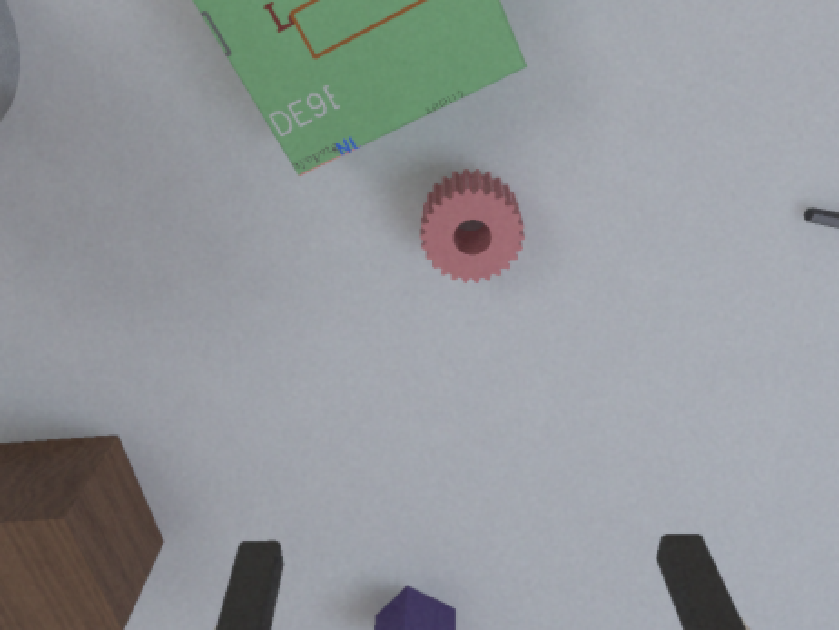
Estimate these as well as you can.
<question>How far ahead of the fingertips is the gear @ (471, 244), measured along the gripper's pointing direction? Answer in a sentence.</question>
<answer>Only counting the approach direction, the gear @ (471, 244) is forward of the fingertip plane by 10.0 cm.</answer>
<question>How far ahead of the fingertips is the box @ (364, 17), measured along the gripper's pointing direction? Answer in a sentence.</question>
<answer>Only counting the approach direction, the box @ (364, 17) is forward of the fingertip plane by 8.1 cm.</answer>
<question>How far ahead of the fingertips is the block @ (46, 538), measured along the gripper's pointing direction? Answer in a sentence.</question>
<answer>Only counting the approach direction, the block @ (46, 538) is forward of the fingertip plane by 7.3 cm.</answer>
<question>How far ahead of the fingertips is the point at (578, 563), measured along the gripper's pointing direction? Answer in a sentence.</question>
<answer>Only counting the approach direction, the point at (578, 563) is forward of the fingertip plane by 10.7 cm.</answer>
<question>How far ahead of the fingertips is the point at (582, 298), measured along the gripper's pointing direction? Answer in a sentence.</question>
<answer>Only counting the approach direction, the point at (582, 298) is forward of the fingertip plane by 10.8 cm.</answer>
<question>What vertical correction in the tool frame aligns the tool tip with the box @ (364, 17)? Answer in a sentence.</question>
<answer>In end-effector coordinates, the vertical delta from the gripper's pointing axis to the box @ (364, 17) is 9.7 cm up.</answer>
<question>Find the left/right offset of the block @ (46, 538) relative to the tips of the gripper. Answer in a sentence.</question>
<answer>The left/right gap between the gripper fingers and the block @ (46, 538) measures 14.8 cm left.</answer>
